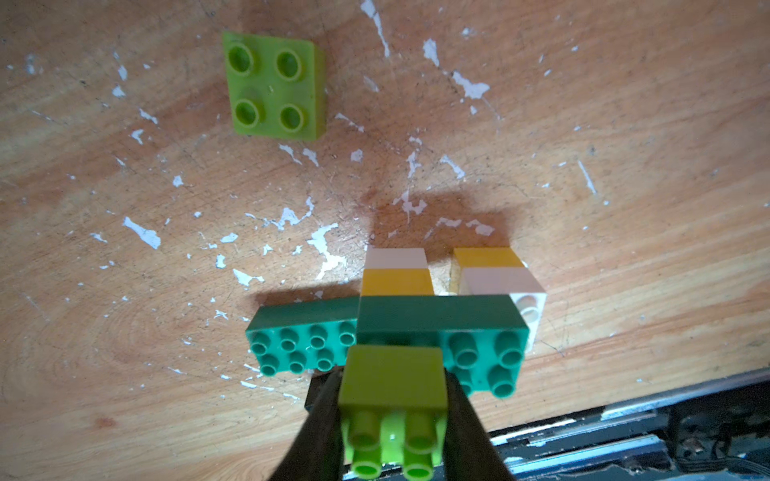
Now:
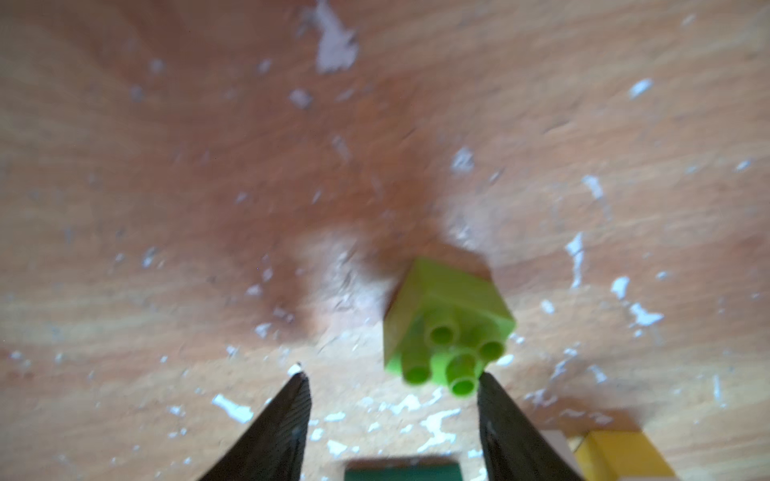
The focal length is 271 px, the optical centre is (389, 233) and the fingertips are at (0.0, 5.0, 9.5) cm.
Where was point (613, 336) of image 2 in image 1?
[450, 115]
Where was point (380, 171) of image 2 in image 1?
out of view
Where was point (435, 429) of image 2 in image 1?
[324, 251]
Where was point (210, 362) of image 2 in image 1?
[108, 178]
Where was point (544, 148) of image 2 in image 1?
out of view
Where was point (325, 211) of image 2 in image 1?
out of view
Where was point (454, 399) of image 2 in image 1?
[327, 210]
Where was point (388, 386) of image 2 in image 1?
[263, 197]
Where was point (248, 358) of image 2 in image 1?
[136, 170]
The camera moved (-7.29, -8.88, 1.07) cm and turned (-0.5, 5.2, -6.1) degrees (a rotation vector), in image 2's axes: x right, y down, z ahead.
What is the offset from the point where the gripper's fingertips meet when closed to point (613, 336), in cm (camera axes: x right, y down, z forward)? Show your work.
Match in image 1: (450, 115)
Lens distortion: small
With the camera's turn undone = (450, 115) rotated by (0.5, -5.2, 6.1) degrees = (437, 120)
Parallax in y = 120 - 336 = -216 px
Pixels from centre = 120 - 233 = -113 px
Depth = (focal length · move down - pixels from centre · move ahead) / parallax = (271 · (-8.88) - (-113) · 1.07) / (-216) = (-2406.48 - (-120.91)) / (-216) = -2285.57 / (-216) = 10.6 cm
Right of the camera ≈ 8.8 cm
Down from the camera ≈ 3.8 cm
From the fingertips = (right, down, depth) - fingertips = (8.8, 3.8, 10.6) - (0.0, 5.0, 9.5) = (8.8, -1.2, 1.1) cm
Is that point where the fingertips would close? no
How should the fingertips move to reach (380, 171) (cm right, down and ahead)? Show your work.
Match in image 1: out of view, so can't triangulate
Depth by eye ≈ 7.9 cm
Right of the camera = (x - centre x) · depth / focal length = (380 - 389) · 7.9 / 271 = -0.3 cm
Down from the camera = (y - centre y) · depth / focal length = (171 - 233) · 7.9 / 271 = -1.8 cm
From the fingertips = (right, down, depth) - fingertips = (-0.3, -1.8, 7.9) - (0.0, 5.0, 9.5) = (-0.3, -6.8, -1.6) cm
Is that point where the fingertips would close? no
